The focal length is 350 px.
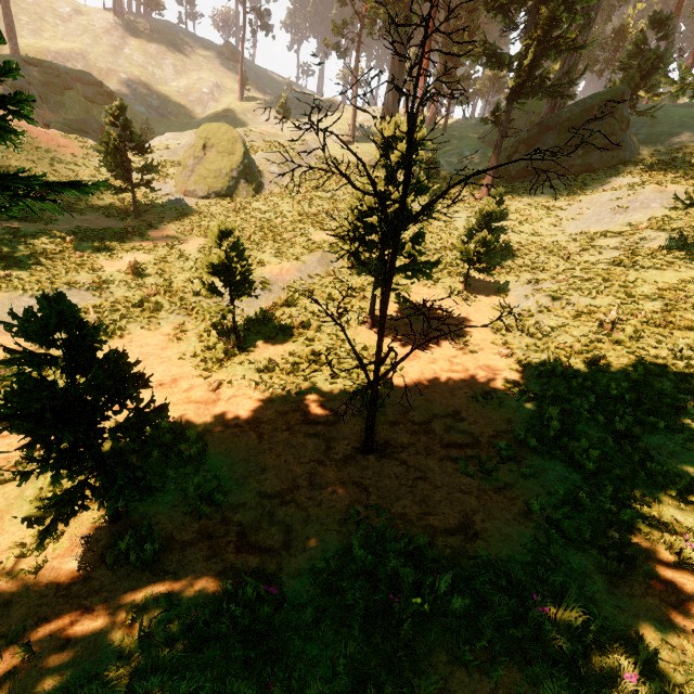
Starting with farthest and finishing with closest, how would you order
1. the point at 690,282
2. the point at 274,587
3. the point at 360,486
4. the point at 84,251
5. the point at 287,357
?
the point at 84,251 → the point at 690,282 → the point at 287,357 → the point at 360,486 → the point at 274,587

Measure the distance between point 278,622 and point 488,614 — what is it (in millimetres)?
2532

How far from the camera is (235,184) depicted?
24.4m

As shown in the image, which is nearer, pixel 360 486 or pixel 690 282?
pixel 360 486

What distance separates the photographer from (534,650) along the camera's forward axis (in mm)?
3809

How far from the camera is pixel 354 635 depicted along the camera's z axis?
4.00m

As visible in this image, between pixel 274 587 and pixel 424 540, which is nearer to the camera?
pixel 274 587

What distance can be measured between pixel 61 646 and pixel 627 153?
3781cm

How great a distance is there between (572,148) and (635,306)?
21.8m

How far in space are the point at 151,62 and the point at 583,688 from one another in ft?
256

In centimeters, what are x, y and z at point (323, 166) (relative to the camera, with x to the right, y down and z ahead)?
(-214, -1660, 3191)

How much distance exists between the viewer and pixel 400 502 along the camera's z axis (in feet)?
19.5

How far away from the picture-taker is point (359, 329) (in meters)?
11.9

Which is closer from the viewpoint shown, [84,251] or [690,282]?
[690,282]

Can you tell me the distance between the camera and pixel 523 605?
4.21 metres

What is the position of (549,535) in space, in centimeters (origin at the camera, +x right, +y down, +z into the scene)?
(307, 285, 526)

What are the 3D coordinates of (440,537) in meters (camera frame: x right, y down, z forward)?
(1.44, 2.92, 5.33)

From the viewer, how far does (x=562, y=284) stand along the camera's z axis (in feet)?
43.4

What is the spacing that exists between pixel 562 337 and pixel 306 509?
362 inches

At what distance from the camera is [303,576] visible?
473 cm

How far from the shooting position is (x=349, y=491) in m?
6.13

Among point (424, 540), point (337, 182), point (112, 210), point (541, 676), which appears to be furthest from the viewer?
point (337, 182)

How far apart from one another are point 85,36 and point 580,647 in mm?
80557
